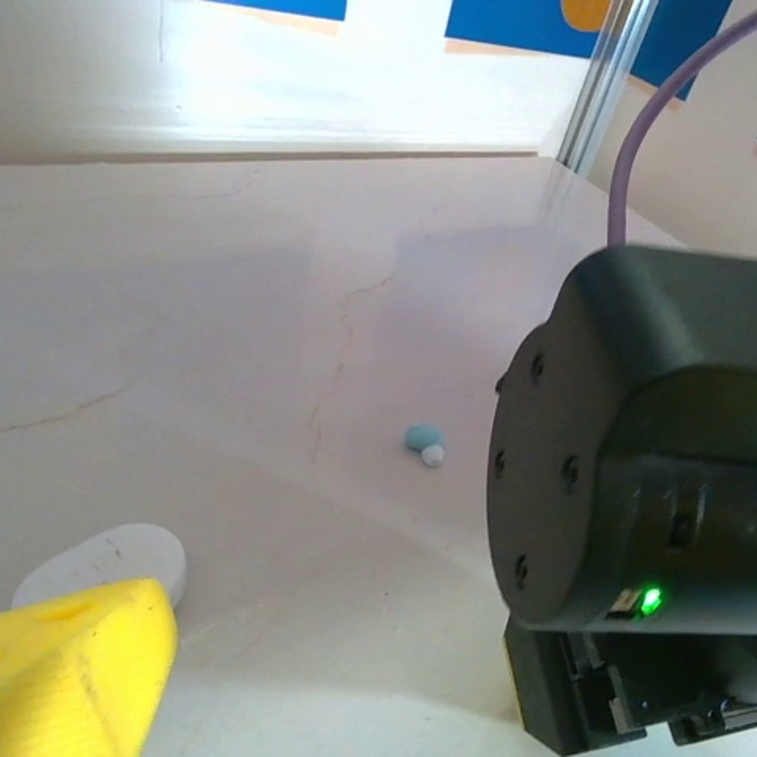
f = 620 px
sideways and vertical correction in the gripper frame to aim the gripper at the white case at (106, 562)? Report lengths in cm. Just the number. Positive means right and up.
[-14, -9]
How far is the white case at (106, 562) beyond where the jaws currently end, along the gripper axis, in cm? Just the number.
11
